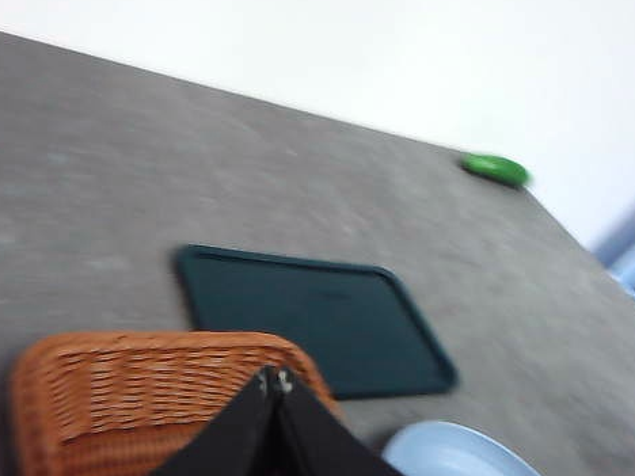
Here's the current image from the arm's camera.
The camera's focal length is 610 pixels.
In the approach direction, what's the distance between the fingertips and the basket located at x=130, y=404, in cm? 20.7 cm
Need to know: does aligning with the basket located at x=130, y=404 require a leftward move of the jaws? Yes
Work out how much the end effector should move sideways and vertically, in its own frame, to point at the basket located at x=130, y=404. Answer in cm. Left 8.7 cm, down 14.1 cm
